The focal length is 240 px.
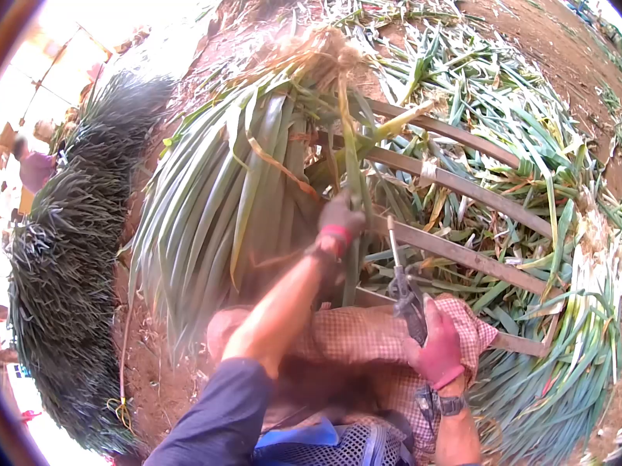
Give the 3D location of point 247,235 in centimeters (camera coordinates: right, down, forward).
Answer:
(-11.5, 0.4, 41.7)

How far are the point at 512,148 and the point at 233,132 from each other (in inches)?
30.68

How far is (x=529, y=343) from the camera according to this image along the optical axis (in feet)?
1.236

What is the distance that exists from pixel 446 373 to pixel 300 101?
58.3 cm

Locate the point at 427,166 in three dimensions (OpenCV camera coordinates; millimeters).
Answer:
(282, -166, 518)

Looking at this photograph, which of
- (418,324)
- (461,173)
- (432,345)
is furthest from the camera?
(461,173)

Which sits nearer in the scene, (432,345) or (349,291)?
(432,345)

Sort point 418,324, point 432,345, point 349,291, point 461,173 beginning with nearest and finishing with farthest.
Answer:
1. point 432,345
2. point 418,324
3. point 349,291
4. point 461,173

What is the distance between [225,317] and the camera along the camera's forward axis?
36.4 cm

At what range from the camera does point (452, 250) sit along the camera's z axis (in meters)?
0.484

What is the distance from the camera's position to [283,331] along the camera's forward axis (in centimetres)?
29.3

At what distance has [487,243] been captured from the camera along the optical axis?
669mm

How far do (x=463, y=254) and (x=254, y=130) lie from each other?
52.8 cm

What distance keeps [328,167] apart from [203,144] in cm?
28.0

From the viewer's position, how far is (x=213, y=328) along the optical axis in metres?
0.355

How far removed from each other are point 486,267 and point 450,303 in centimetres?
14.8

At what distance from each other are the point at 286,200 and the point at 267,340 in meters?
0.271

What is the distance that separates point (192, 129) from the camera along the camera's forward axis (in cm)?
44.6

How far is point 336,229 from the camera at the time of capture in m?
0.399

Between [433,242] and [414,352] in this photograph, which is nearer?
[414,352]

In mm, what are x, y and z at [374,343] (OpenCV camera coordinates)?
(104, 186, 358)

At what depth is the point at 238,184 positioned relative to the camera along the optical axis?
0.410 metres
